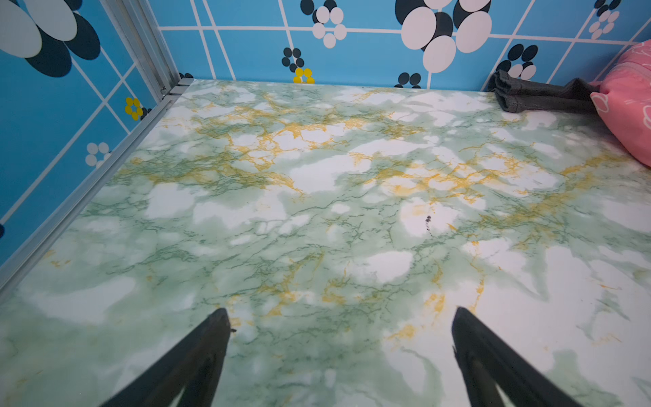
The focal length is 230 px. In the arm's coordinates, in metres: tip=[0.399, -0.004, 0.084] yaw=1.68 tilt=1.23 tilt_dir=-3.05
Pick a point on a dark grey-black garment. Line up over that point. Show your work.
Dark grey-black garment: at (520, 95)
Where the gripper would land: (332, 357)
Gap right in the picture: about 0.287 m
Gap up in the picture: about 0.310 m
Picture right, in the arm's axes = (cos(yaw), sin(yaw)) = (cos(1.68), sin(1.68)) = (-0.109, 0.994)
Picture up, in the arm's axes = (-sin(yaw), cos(yaw)) = (-0.994, -0.109)
Move = gap right * picture right + gap up * picture up = 0.287 * (-0.109, 0.994) + 0.310 * (-0.994, -0.109) = (-0.339, 0.251) m
New position = tip + move = (0.399, -0.004) + (-0.339, 0.251) = (0.060, 0.247) m
Length of the move = sqrt((-0.339)^2 + 0.251^2) = 0.422 m
Lined up before the move (within 0.02 m)? 0.422 >= 0.02, so no
